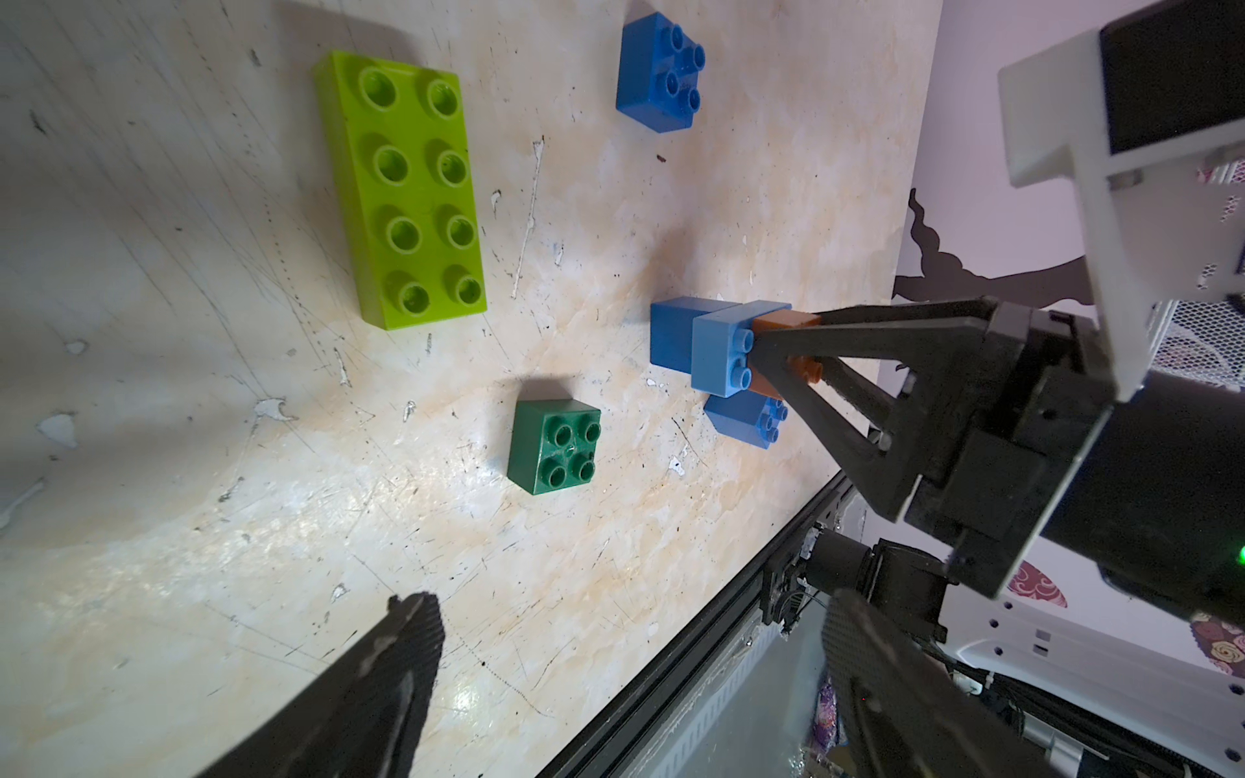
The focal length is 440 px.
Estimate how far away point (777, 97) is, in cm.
28.7
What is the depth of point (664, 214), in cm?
22.6
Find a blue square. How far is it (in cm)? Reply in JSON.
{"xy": [663, 58], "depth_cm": 17.9}
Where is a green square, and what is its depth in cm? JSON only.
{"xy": [555, 433], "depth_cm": 16.8}
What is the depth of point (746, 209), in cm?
28.6
